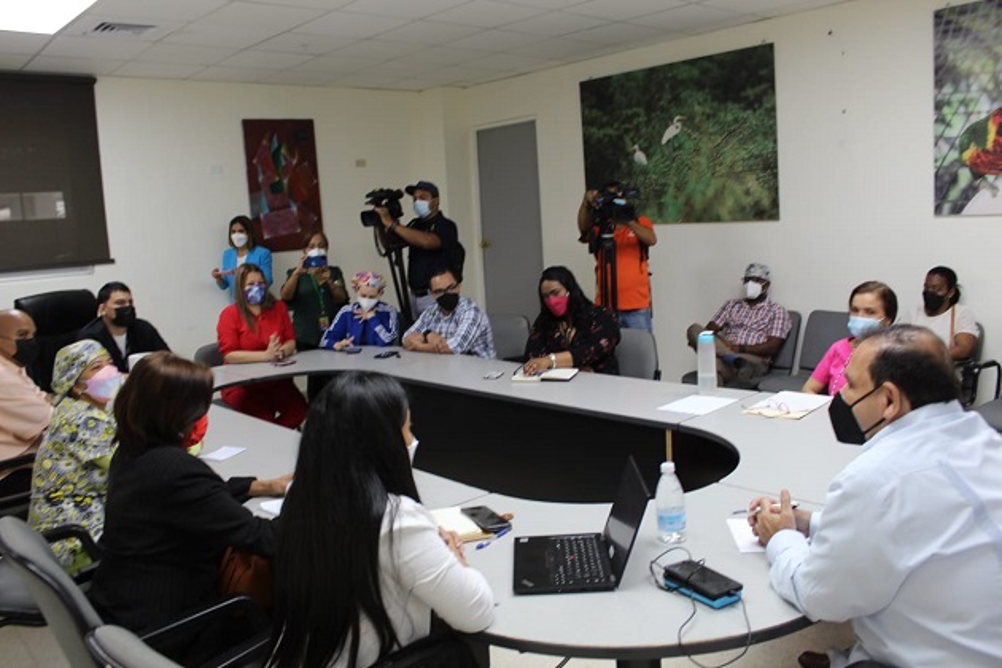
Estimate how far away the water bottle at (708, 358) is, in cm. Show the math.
Edges: (705, 330), (707, 391)
True size ≈ 24.4 cm
Apparent size = √((707 - 705)² + (391 - 330)²) = 61 px
Focal length ≈ 810 px
Depth = focal length × true size / apparent size = 810 × 24.4 / 61 = 324.0 cm
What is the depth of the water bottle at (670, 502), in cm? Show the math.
Edges: (668, 461), (672, 543)
True size ≈ 19.6 cm
Apparent size = √((672 - 668)² + (543 - 461)²) = 82 px
Depth = focal length × true size / apparent size = 810 × 19.6 / 82 = 193.6 cm
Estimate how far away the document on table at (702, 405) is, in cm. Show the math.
Edges: (657, 409), (736, 400)
True size ≈ 29.8 cm
Apparent size = √((736 - 657)² + (409 - 400)²) = 80 px
Depth = focal length × true size / apparent size = 810 × 29.8 / 80 = 301.7 cm
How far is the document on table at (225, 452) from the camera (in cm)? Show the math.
Edges: (200, 455), (245, 449)
True size ≈ 16.3 cm
Apparent size = √((245 - 200)² + (455 - 449)²) = 45 px
Depth = focal length × true size / apparent size = 810 × 16.3 / 45 = 293.4 cm
